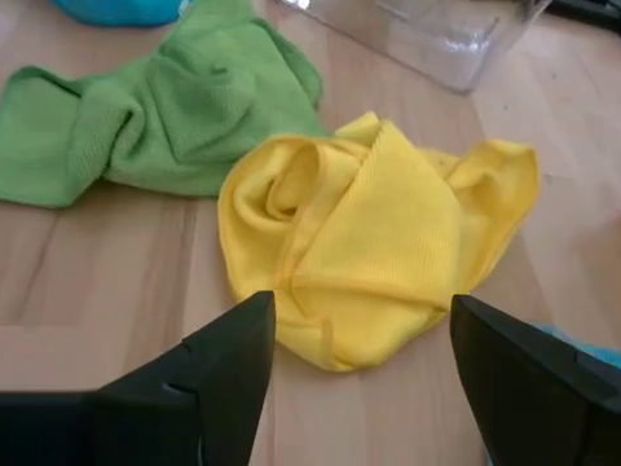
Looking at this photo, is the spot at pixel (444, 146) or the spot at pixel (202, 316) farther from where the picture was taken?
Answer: The spot at pixel (444, 146)
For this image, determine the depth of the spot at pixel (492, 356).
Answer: 8.2 cm
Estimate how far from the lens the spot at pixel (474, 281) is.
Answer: 26.1 cm
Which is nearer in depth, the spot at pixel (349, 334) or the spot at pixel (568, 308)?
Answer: The spot at pixel (349, 334)
